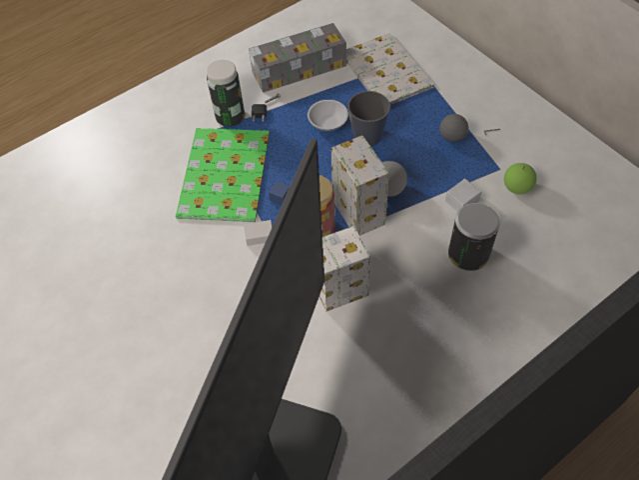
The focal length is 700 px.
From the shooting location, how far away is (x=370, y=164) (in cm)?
119.0

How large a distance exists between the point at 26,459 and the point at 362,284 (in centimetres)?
59.9

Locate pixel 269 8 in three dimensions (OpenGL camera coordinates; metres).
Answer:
(-0.204, 0.933, -2.823)

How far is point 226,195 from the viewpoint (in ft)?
4.418

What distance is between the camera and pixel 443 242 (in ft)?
4.205

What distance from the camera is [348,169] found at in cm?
118.6

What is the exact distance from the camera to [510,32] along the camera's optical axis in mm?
1619

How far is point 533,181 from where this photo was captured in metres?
1.300

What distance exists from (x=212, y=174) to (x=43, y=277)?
36.6cm

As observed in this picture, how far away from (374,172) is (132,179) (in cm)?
51.0

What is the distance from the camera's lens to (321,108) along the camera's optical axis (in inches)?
57.45

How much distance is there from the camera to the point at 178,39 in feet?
8.980

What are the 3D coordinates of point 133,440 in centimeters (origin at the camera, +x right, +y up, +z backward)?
(-29.2, -31.4, -109.7)

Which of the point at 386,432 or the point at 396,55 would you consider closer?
the point at 386,432

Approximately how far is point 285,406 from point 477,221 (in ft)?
1.441

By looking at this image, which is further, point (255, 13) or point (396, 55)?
point (255, 13)

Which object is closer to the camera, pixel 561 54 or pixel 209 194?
pixel 209 194
